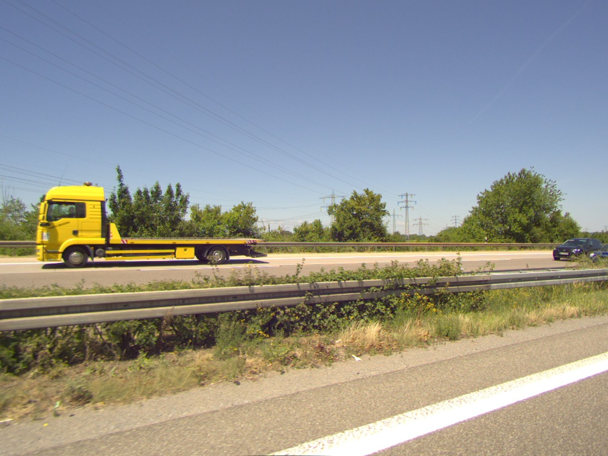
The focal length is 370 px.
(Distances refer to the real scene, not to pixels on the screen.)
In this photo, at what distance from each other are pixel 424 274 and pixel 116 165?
24.5 meters

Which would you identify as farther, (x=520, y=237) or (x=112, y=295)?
(x=520, y=237)

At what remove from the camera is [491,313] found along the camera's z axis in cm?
675

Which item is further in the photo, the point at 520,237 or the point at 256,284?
the point at 520,237

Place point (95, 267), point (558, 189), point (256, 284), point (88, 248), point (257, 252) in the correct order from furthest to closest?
1. point (558, 189)
2. point (257, 252)
3. point (88, 248)
4. point (95, 267)
5. point (256, 284)

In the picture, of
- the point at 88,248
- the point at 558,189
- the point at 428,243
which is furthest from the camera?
the point at 558,189

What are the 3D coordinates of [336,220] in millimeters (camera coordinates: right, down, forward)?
(2880, -655, 33490)

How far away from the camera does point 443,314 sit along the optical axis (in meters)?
6.63

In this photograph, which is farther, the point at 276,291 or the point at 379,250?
the point at 379,250

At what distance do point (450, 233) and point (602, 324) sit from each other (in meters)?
37.9

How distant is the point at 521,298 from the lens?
7.76m

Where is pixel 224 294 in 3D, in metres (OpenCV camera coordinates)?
(-1.04, 0.83, 4.82)

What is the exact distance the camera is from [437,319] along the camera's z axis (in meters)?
5.94

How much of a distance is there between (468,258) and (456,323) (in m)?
17.9

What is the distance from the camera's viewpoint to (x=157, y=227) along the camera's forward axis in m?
15.2

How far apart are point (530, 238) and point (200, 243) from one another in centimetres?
4543

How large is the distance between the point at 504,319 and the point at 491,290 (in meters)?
1.73

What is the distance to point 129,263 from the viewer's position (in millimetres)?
14713

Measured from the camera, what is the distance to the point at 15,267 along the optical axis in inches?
373

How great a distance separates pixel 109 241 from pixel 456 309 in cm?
1271

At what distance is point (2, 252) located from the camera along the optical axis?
361 inches

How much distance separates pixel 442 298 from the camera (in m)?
7.15

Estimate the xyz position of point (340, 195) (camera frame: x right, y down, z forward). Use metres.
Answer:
(3.36, -2.88, 35.01)
